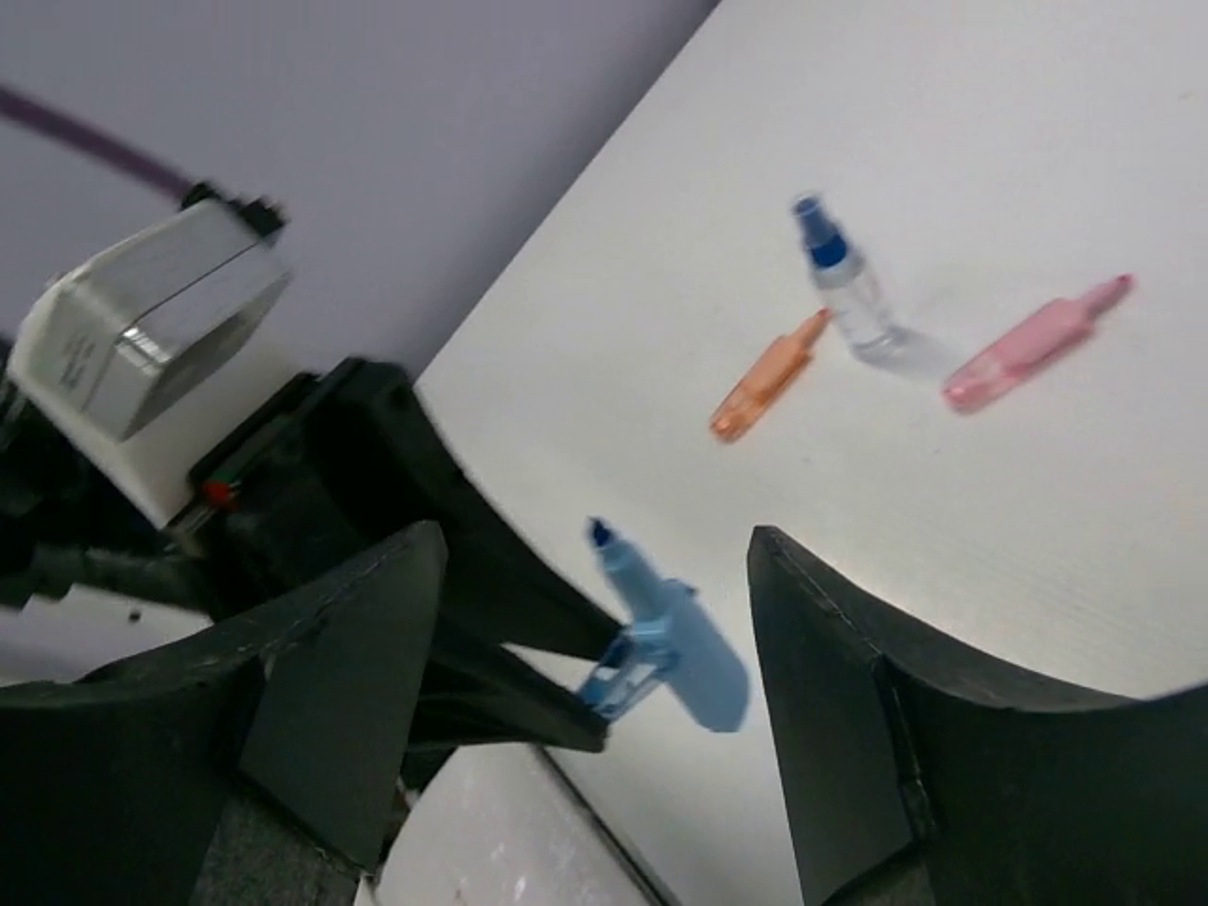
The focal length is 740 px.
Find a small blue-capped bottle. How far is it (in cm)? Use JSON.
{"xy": [840, 272], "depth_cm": 41.3}
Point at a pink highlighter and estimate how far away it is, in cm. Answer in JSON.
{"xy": [1059, 325], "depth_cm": 40.7}
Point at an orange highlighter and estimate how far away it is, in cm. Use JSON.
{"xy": [786, 357], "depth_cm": 50.0}
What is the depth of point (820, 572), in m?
0.116
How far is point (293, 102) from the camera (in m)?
0.638
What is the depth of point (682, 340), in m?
0.578
